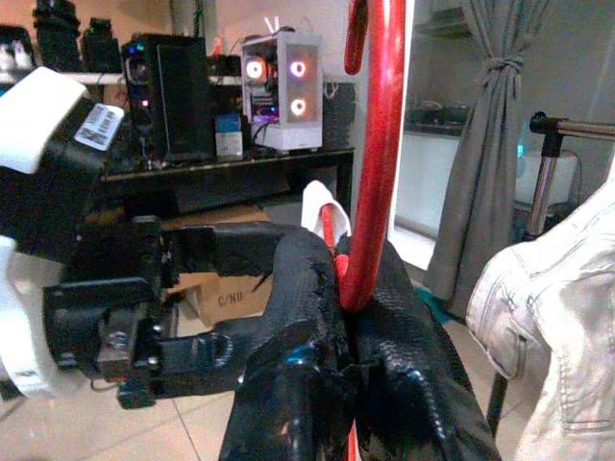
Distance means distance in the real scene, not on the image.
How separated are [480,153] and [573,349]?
3.345 ft

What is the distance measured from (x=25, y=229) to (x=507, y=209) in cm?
133.1

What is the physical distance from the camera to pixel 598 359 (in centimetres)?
39.1

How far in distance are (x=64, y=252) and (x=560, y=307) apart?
405mm

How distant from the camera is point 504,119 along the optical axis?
3.935 feet

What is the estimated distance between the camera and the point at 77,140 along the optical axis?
0.115 m

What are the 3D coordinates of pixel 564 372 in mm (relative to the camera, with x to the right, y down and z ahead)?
(234, 132, 347)

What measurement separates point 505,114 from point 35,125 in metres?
1.329

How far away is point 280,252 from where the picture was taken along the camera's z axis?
8.1 centimetres

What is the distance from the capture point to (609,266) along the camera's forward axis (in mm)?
393

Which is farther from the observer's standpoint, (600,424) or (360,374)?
(600,424)

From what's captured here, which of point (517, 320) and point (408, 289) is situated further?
point (517, 320)

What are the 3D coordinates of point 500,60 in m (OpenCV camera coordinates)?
(0.595, -0.500, 1.175)

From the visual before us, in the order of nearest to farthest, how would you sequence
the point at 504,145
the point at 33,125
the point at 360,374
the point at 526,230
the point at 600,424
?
the point at 360,374 < the point at 33,125 < the point at 600,424 < the point at 526,230 < the point at 504,145

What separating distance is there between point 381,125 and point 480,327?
532mm

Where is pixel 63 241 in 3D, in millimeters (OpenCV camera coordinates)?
(-71, 5, 114)

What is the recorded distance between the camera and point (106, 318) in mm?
130

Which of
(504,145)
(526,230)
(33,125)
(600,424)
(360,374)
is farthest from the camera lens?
(504,145)

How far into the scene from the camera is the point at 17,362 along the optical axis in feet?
0.396

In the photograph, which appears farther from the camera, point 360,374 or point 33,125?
point 33,125

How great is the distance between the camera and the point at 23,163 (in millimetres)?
105

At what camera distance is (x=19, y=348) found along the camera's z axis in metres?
0.119
